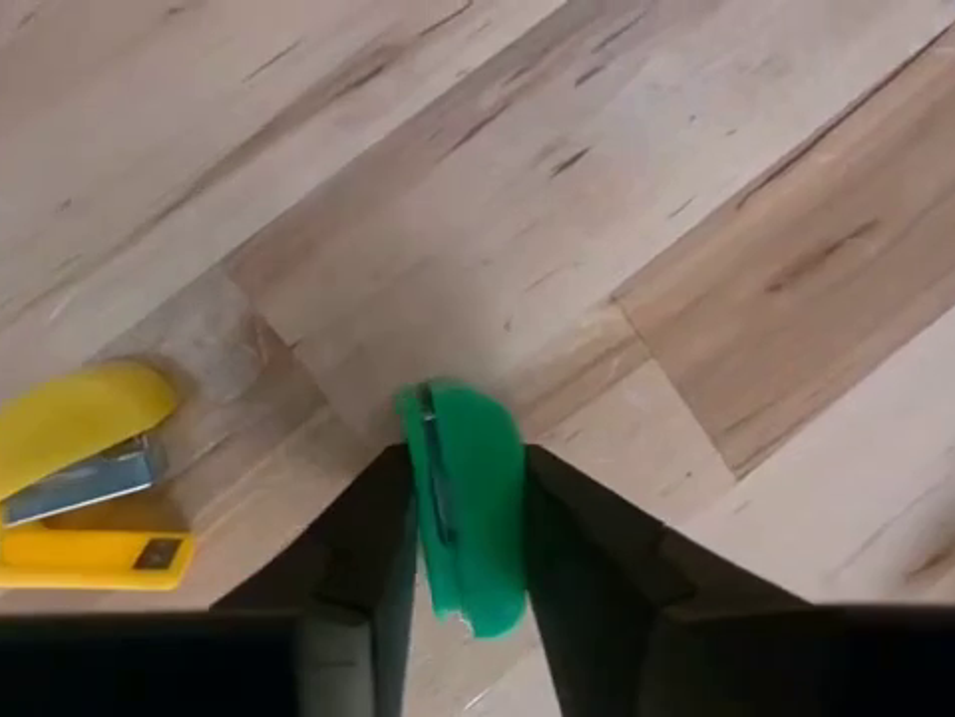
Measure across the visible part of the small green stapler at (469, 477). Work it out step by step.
Real size ≈ 3.9 cm
Endpoints: (453, 382), (496, 637)
Size in pixels = √((496 - 453)² + (637 - 382)²) = 259 px
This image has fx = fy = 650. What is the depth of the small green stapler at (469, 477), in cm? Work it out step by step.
Depth = focal length · real size / size in pixels = 650 · 3.9 / 259 = 9.8 cm
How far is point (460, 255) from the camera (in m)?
0.107
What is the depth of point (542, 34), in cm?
10.6
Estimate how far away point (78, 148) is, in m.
0.097
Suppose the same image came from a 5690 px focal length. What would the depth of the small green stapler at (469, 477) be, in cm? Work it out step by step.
Depth = focal length · real size / size in pixels = 5690 · 3.9 / 259 = 85.7 cm
